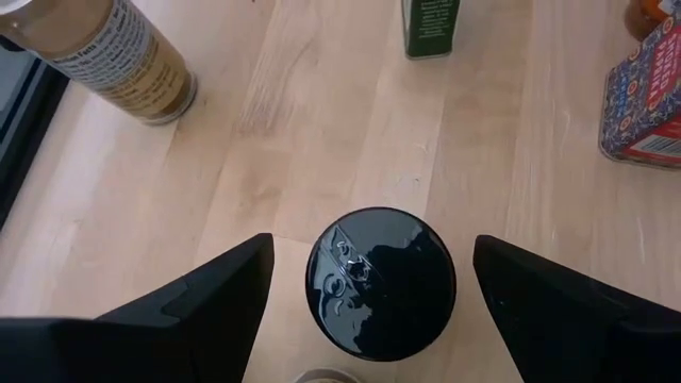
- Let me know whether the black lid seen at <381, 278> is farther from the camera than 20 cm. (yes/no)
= no
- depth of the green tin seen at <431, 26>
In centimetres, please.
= 21.0
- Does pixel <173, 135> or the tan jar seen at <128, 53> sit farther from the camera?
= pixel <173, 135>
